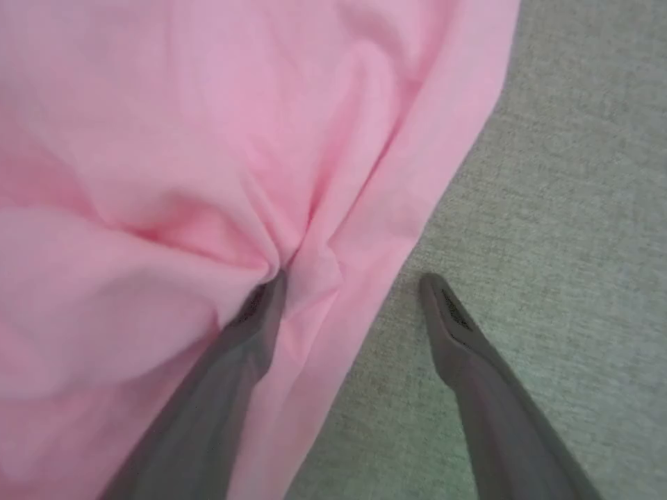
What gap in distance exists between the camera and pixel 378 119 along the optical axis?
0.103 m

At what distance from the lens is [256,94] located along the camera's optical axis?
107 mm

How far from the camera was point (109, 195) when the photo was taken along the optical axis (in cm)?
10.7

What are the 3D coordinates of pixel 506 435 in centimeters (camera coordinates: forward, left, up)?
(6.1, -3.1, -3.4)

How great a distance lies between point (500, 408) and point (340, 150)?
0.078 meters

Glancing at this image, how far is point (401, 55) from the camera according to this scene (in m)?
0.103

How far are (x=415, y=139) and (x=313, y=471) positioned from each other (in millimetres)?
102

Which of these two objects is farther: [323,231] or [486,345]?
[323,231]

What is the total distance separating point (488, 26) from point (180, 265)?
118 millimetres

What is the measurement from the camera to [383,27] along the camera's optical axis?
0.102m

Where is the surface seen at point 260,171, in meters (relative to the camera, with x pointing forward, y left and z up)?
(0.106, 0.022, 0.024)

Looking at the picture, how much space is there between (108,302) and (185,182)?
4.3cm

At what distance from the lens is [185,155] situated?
10.6 cm

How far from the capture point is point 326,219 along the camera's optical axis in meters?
0.103

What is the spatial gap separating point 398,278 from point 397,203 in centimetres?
2.2

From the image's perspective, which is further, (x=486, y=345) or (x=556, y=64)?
(x=556, y=64)

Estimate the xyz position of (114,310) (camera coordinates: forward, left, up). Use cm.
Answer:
(10.3, 6.5, -1.8)

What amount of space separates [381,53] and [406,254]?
0.062 metres

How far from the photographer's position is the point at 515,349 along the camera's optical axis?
96mm

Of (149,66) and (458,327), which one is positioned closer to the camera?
(458,327)

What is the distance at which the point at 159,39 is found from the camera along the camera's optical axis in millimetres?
108
